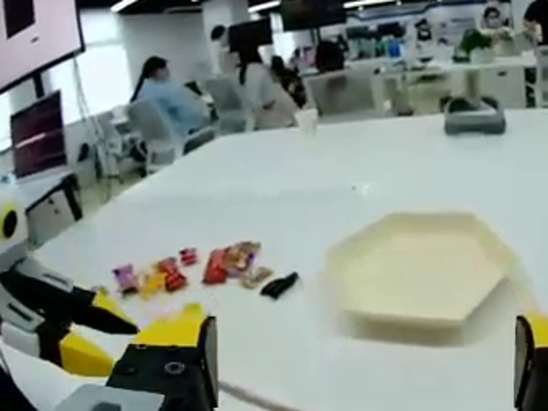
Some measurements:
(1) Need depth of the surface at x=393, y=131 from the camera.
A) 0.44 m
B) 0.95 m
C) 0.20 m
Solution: B) 0.95 m
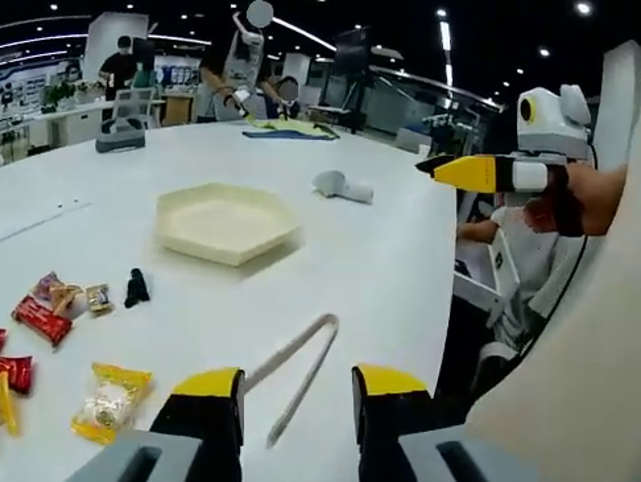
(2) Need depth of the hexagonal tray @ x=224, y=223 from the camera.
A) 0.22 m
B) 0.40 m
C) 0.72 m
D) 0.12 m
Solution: B) 0.40 m
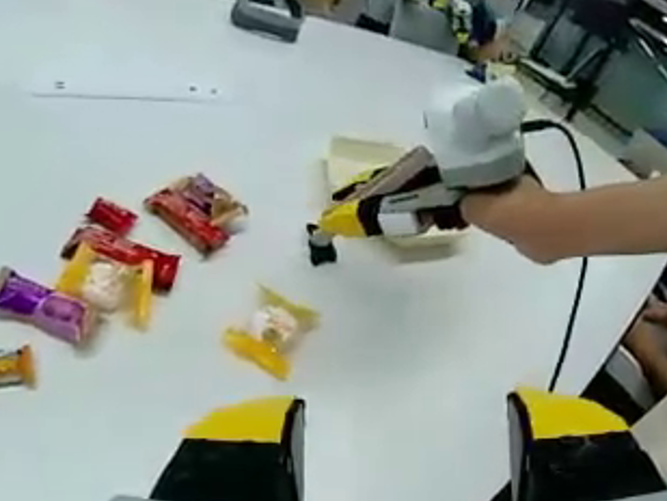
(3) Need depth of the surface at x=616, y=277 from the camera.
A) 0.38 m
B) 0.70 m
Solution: B) 0.70 m
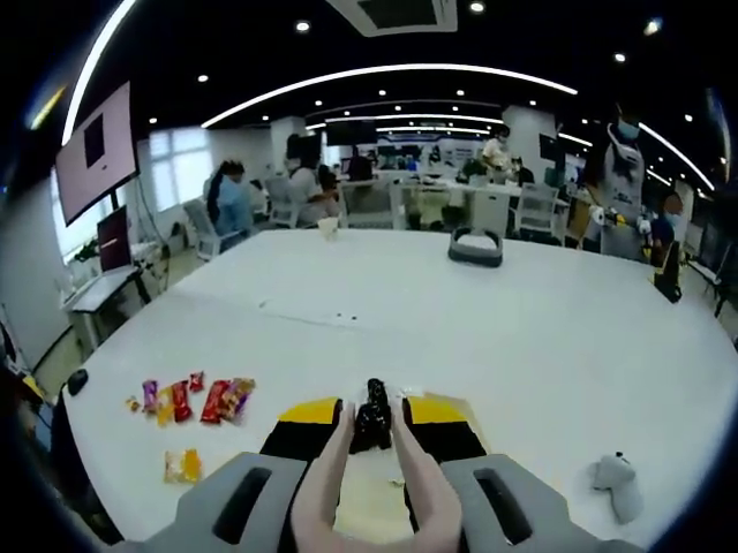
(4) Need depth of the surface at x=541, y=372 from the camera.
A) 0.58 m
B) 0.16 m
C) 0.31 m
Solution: C) 0.31 m
